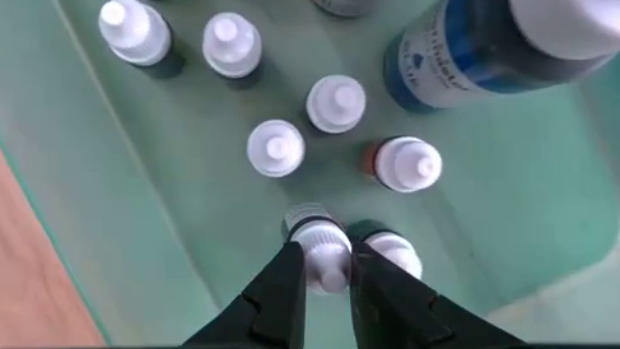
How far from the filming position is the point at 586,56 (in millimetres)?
88

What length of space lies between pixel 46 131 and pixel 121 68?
3.9cm

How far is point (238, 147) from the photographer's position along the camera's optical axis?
168 millimetres

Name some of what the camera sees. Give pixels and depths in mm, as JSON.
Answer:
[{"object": "teal tray", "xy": [68, 136], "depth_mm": 159}]

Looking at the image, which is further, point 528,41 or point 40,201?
point 40,201

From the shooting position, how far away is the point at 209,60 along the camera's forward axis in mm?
127

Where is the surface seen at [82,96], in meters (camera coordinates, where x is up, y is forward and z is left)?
(0.031, 0.159, 0.090)

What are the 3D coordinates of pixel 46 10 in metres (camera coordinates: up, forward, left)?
(0.063, 0.156, 0.102)

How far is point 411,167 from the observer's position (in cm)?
13.7

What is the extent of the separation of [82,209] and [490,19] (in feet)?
0.513

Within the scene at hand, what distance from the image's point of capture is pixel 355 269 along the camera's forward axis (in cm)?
9.0

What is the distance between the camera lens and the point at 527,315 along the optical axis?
0.590 ft

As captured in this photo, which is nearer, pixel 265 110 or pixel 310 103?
pixel 310 103

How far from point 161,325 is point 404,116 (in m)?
0.134

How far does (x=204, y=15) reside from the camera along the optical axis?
0.165m

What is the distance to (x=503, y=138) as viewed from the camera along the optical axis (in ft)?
0.582

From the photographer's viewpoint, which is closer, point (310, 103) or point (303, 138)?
point (310, 103)

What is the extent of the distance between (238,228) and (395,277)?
0.099m
